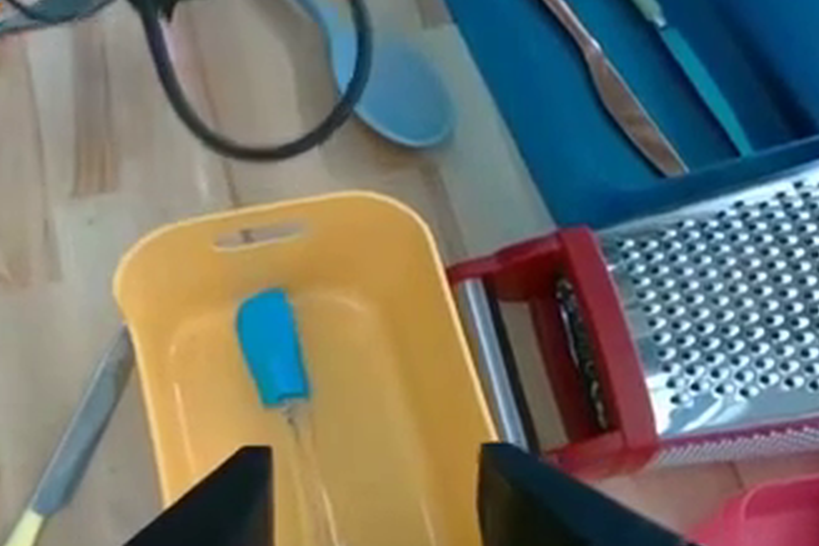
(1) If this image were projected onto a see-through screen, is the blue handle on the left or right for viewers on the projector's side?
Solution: Left.
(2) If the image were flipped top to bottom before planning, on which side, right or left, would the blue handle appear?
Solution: Left.
